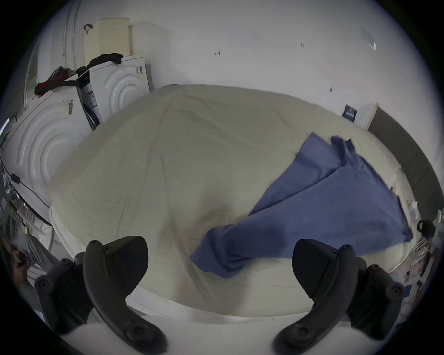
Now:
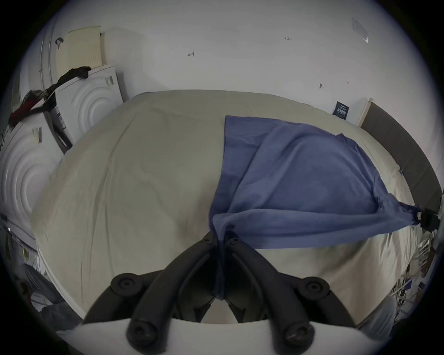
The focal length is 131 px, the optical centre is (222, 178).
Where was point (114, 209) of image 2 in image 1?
[173, 155]
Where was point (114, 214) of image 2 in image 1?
[174, 159]
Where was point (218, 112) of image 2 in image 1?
[247, 102]
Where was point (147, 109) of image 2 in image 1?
[183, 95]
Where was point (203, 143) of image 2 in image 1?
[243, 120]
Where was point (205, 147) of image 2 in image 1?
[245, 122]
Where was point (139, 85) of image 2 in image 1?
[165, 77]
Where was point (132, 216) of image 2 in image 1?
[194, 158]
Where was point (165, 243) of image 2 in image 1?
[226, 174]
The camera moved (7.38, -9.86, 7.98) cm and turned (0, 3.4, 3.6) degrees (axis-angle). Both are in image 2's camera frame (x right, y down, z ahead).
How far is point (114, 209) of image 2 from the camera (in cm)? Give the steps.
Match in image 1: (173, 155)
Lens distortion: too large to triangulate
Depth by eye: about 18.2 cm
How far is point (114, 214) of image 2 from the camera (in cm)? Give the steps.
Match in image 1: (174, 159)
Lens distortion: too large to triangulate
Depth by eye: about 17.6 cm
